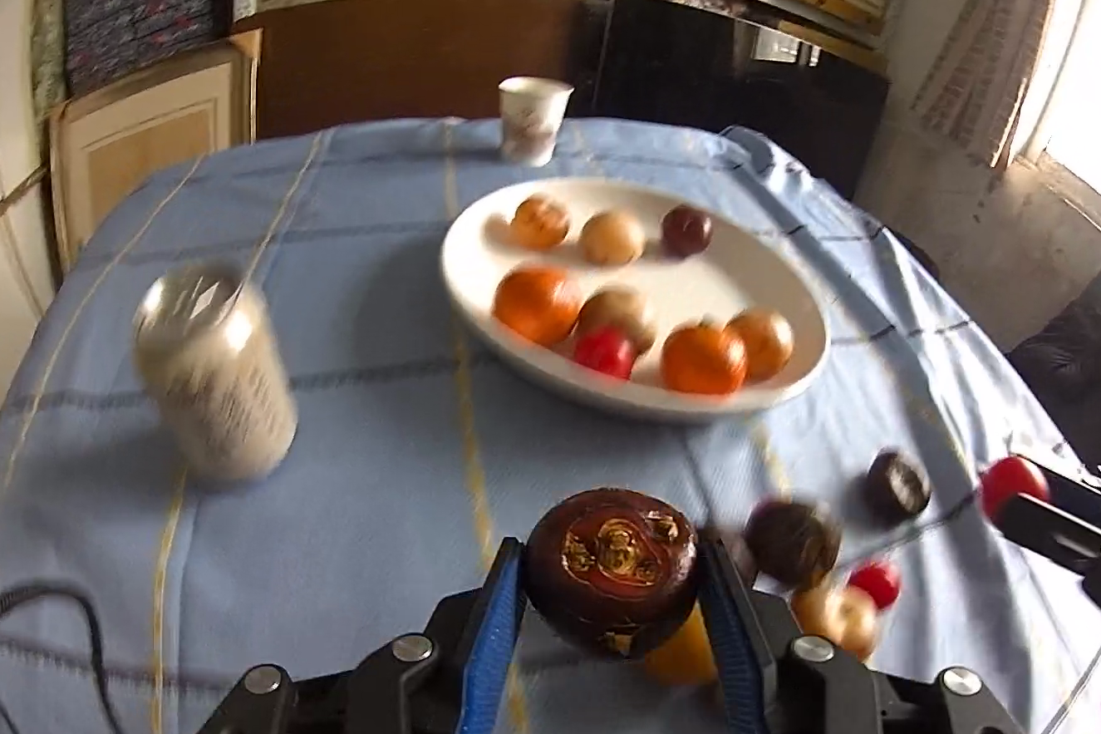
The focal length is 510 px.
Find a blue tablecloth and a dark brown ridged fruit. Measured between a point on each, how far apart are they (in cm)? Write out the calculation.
Blue tablecloth: pixel (386, 478), depth ~ 21.9 cm
Dark brown ridged fruit: pixel (611, 594), depth ~ 10.6 cm
Difference across the image ~ 10.4 cm
Depth difference = 21.9 - 10.6 = 11.3 cm
Straight-line distance = sqrt(difference across the image**2 + depth difference**2) = sqrt(10.4**2 + 11.3**2) = 15.4 cm
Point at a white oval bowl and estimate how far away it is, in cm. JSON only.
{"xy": [644, 405], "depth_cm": 23.5}
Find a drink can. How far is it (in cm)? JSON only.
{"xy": [216, 378], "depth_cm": 15.2}
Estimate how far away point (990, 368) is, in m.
0.398
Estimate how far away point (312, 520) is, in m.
0.197
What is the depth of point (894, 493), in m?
0.255
